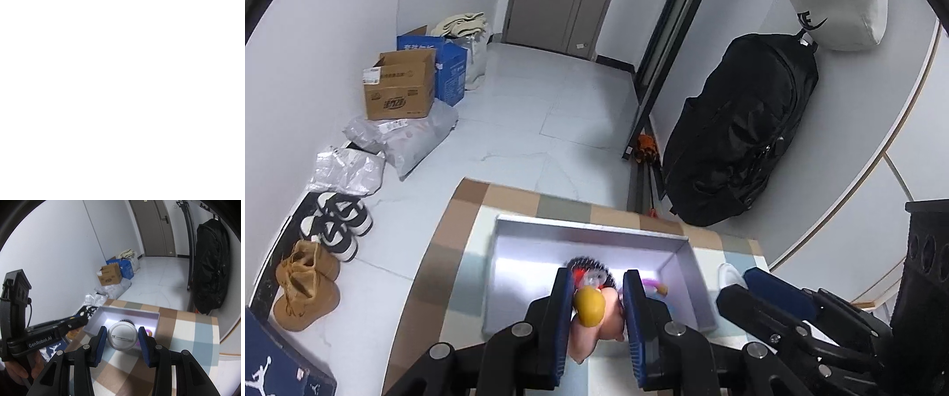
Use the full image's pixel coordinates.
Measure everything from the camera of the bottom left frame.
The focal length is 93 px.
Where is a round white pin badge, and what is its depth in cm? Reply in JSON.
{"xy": [123, 336], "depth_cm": 11.4}
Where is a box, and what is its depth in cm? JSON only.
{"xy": [96, 317], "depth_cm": 27.2}
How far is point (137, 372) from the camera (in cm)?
16.6
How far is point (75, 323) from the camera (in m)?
0.133
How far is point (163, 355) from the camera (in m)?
0.062
